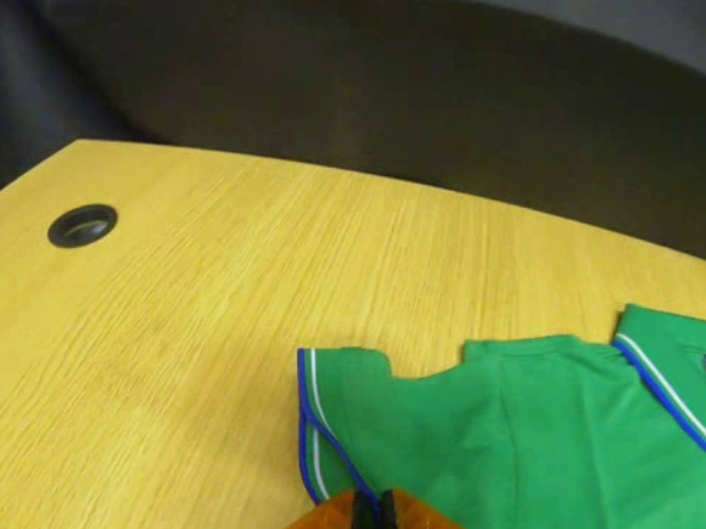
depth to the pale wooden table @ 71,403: 0.162 meters.
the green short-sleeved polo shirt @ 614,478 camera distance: 0.160 meters.
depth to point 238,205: 0.302 meters.
